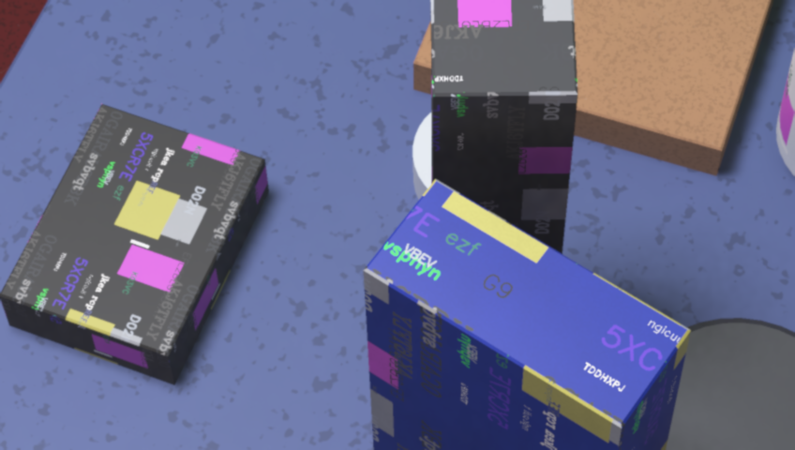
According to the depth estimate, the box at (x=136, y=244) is 87.8 cm from the camera.
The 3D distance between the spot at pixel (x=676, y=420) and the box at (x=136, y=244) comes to 21.0 cm.
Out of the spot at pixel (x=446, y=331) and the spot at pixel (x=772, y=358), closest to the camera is the spot at pixel (x=446, y=331).
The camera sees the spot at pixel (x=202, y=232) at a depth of 88.0 cm.
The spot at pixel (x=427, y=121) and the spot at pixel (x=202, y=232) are 9.9 cm apart.
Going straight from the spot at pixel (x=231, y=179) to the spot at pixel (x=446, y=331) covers 21.0 cm.
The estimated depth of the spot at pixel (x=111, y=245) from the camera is 87.8 cm.
